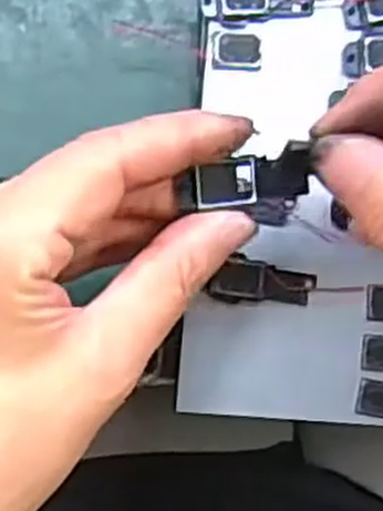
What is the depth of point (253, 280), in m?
0.294
